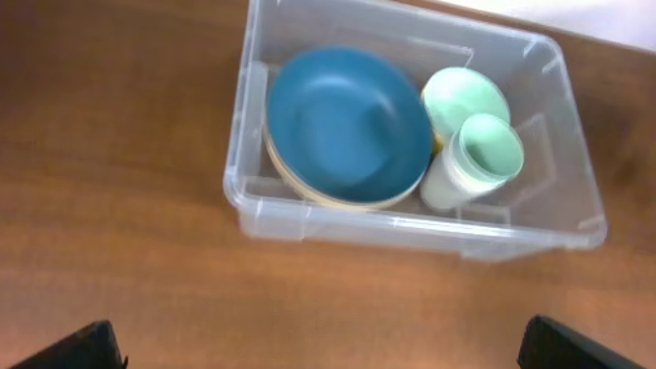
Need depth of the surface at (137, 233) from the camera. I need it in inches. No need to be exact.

18 in

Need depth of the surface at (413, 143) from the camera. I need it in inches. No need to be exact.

21 in

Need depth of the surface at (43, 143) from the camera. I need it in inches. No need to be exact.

18 in

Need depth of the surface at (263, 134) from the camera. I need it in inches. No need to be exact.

18 in

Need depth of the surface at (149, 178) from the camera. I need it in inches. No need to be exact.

19 in

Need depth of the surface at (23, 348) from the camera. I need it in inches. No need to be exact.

15 in

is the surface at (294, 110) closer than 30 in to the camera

yes

